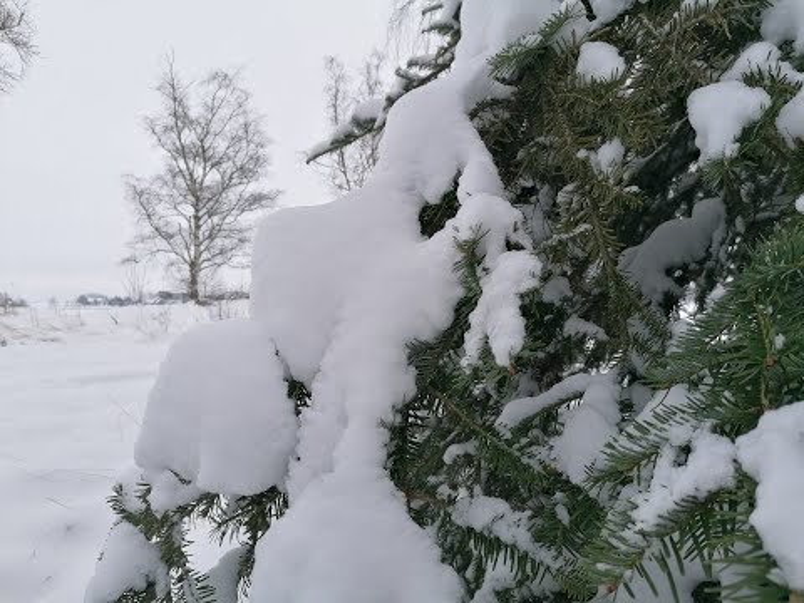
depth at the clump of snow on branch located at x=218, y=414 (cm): 75
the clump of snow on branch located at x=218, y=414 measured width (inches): 7
